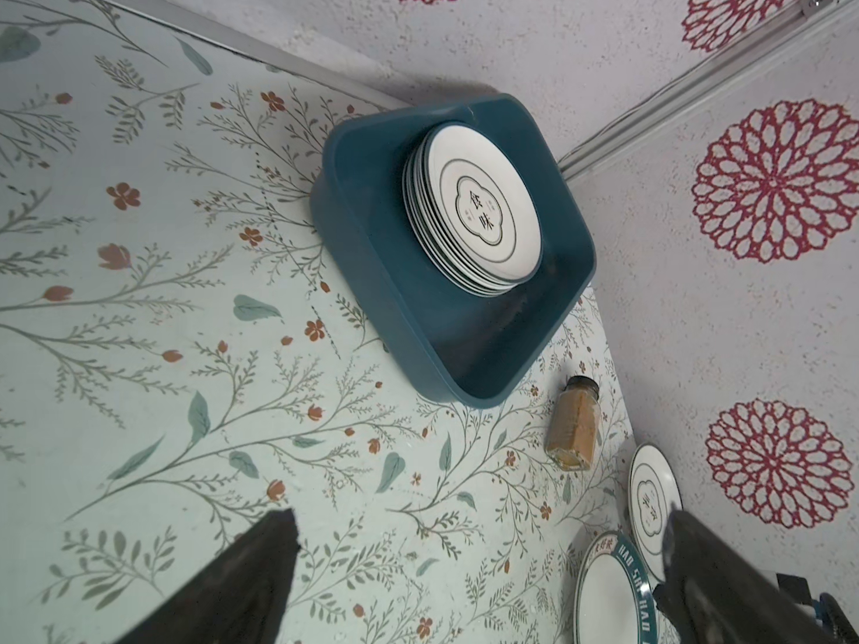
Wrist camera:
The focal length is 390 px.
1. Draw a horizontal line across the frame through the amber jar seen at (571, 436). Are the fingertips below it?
yes
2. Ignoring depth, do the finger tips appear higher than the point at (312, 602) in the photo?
yes
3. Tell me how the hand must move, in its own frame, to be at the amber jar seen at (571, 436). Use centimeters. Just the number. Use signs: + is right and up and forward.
[11.3, -24.0, 28.0]
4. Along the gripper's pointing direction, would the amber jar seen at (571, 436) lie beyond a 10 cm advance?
yes
